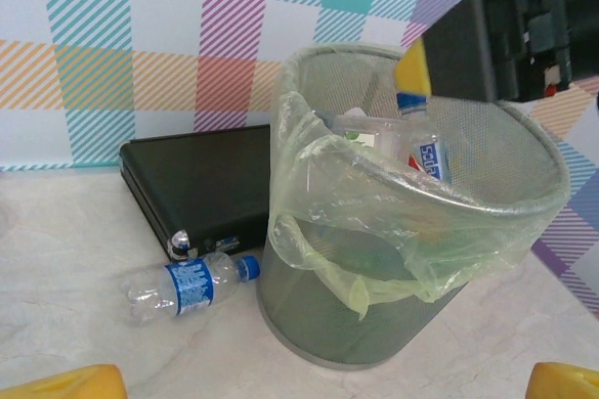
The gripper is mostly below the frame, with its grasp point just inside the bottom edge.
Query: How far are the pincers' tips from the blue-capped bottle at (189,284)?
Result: Roughly 36.9 cm.
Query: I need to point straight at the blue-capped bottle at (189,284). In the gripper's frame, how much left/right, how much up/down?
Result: Left by 14.2 cm, down by 16.6 cm.
